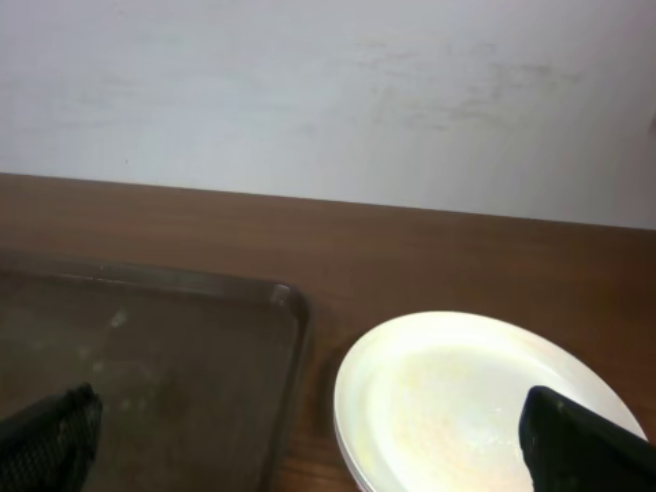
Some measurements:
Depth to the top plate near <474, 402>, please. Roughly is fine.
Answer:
31 cm.
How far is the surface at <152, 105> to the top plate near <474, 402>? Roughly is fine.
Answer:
53 cm.
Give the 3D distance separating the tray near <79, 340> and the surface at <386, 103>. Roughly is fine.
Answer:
43 cm.
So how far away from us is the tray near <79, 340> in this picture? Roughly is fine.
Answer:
34 cm.
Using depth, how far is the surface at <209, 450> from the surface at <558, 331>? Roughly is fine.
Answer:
31 cm.
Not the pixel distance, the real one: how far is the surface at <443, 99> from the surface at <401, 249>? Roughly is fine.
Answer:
20 cm.
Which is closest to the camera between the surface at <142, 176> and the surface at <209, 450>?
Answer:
The surface at <209, 450>.
